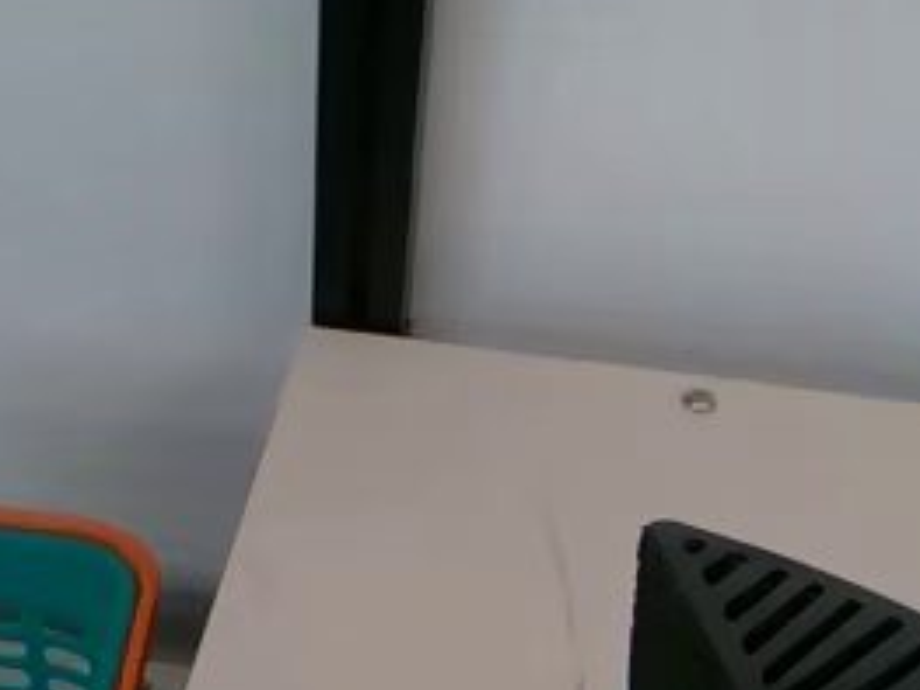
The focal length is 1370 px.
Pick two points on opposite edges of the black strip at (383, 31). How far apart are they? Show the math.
Physical size ≈ 3.9 cm
Endpoints: (318, 30), (423, 33)
Apparent size = √((423 - 318)² + (33 - 30)²) = 105 px
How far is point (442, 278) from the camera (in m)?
0.616
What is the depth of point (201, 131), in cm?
58.7
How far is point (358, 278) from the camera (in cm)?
58.3
